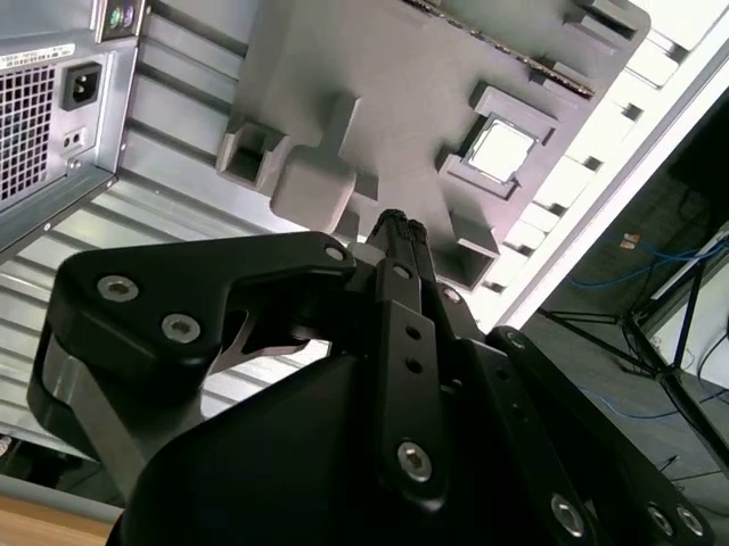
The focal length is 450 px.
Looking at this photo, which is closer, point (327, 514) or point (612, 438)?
point (327, 514)

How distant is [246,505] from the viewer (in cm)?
5.5

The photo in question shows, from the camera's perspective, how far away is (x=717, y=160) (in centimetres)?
114.9

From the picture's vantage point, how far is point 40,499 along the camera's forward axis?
0.845m

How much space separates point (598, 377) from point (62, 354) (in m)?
1.774

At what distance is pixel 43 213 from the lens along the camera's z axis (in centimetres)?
26.1

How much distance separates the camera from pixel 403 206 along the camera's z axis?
1.096 feet

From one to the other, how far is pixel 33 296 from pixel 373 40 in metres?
0.368

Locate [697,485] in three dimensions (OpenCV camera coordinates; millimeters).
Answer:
(1424, 916, 1900)

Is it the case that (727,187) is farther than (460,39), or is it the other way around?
(727,187)

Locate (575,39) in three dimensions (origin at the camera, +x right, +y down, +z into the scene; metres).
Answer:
(0.129, -0.141, 0.271)

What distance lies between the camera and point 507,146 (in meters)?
0.294

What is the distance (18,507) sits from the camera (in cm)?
82.1

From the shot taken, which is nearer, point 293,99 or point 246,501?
point 246,501

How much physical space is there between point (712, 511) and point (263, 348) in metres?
2.685

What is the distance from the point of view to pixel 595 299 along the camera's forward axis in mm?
1409

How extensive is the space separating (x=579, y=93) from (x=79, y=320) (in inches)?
11.24

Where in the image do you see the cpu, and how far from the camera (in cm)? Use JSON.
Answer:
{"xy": [501, 149], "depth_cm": 29.5}
